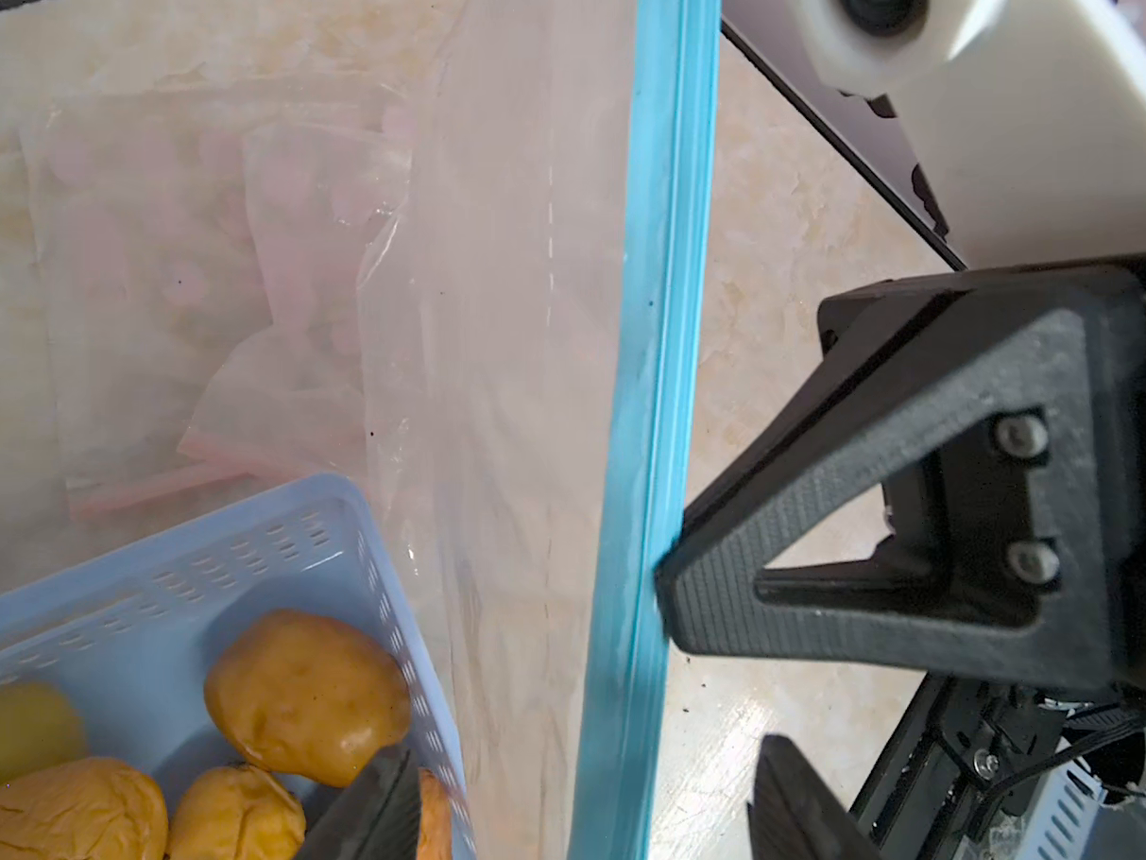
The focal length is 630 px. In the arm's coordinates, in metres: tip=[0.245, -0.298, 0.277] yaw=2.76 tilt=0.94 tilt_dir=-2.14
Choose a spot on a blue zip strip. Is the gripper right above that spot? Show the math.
Blue zip strip: at (643, 369)
Going straight down, the gripper lands at: (463, 756)
Error right in the picture ~ 0.008 m
Error up in the picture ~ 0.059 m
Picture right, in the arm's axes = (cos(yaw), sin(yaw)) = (cos(2.76), sin(2.76)) = (-0.928, 0.372)
Picture up, in the arm's axes = (-sin(yaw), cos(yaw)) = (-0.372, -0.928)
Move = error right * picture right + error up * picture up = 0.008 * (-0.928, 0.372) + 0.059 * (-0.372, -0.928) = (-0.029, -0.052) m
Target = tip + move = (0.245, -0.298) + (-0.029, -0.052) = (0.216, -0.350) m
Length of the move = sqrt((-0.029)**2 + (-0.052)**2) = 0.060 m
Lined up (within 0.02 m)? 0.060 >= 0.02, so no
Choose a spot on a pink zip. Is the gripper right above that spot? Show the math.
Pink zip: at (212, 318)
Going straight down, the gripper lands at: (463, 756)
Error right in the picture ~ -0.156 m
Error up in the picture ~ 0.215 m
Picture right, in the arm's axes = (cos(yaw), sin(yaw)) = (cos(2.76), sin(2.76)) = (-0.928, 0.372)
Picture up, in the arm's axes = (-sin(yaw), cos(yaw)) = (-0.372, -0.928)
Move = error right * picture right + error up * picture up = -0.156 * (-0.928, 0.372) + 0.215 * (-0.372, -0.928) = (0.065, -0.258) m
Target = tip + move = (0.245, -0.298) + (0.065, -0.258) = (0.310, -0.556) m
Length of the move = sqrt(0.065**2 + (-0.258)**2) = 0.266 m
Lined up (within 0.02 m)? 0.266 >= 0.02, so no
